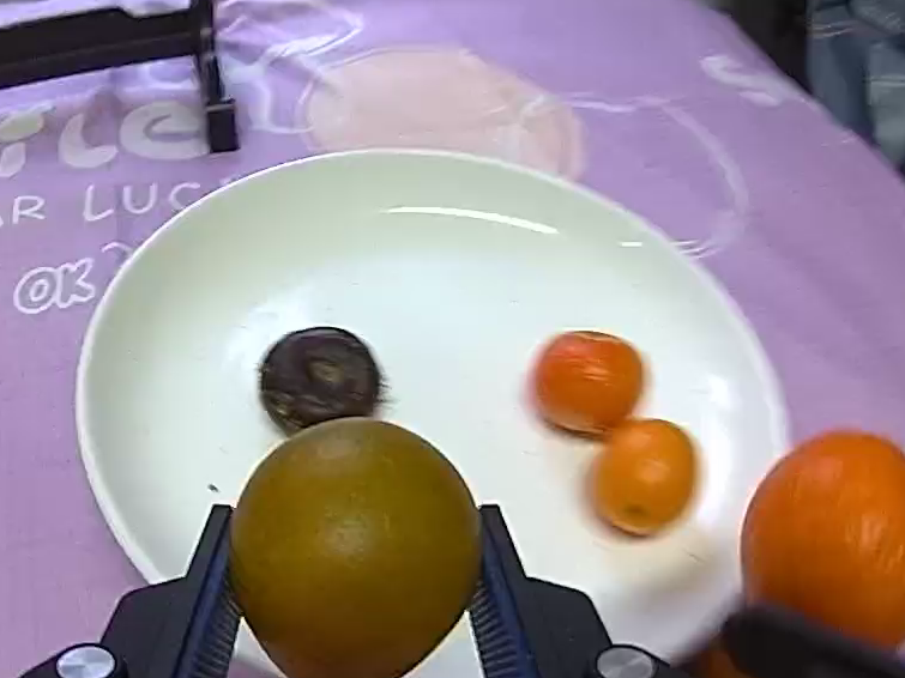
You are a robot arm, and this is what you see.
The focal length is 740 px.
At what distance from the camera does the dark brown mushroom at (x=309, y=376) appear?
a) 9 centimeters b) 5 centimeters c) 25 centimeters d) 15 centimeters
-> c
